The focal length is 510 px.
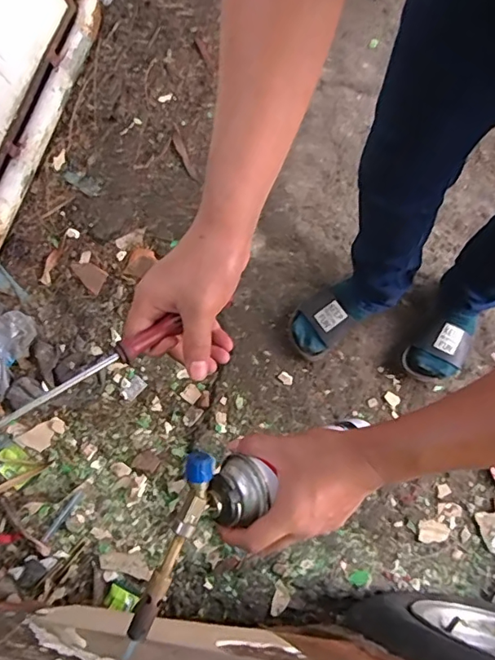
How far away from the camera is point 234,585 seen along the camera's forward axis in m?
0.938

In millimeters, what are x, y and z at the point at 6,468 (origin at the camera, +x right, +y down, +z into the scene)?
(-464, 268, 963)

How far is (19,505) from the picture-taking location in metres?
0.952

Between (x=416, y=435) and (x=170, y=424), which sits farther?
(x=170, y=424)

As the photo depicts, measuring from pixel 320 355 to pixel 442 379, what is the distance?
250 millimetres

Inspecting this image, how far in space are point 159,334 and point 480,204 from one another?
1.028 m

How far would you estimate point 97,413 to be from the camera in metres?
1.013

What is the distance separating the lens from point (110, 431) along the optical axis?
100.8cm

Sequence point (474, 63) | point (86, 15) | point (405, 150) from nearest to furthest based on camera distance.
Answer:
point (474, 63)
point (405, 150)
point (86, 15)

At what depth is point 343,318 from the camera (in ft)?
3.322

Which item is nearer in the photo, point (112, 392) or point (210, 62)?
point (112, 392)

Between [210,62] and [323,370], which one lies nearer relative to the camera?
[323,370]

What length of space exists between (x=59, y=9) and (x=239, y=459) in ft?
3.618

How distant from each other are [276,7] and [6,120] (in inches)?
33.68

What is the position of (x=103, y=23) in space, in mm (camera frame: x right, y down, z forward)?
(-335, -710, 1186)

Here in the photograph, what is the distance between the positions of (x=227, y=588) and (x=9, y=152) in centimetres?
95.3

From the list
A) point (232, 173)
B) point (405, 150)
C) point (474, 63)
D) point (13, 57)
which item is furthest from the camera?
point (13, 57)

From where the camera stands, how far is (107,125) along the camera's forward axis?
1.134 meters

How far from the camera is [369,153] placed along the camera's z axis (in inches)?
26.81

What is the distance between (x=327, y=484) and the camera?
0.396m

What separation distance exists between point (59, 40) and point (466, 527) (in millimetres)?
1316

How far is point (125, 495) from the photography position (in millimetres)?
977

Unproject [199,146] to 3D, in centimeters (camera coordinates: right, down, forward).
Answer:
(-10.8, -40.9, 114.4)
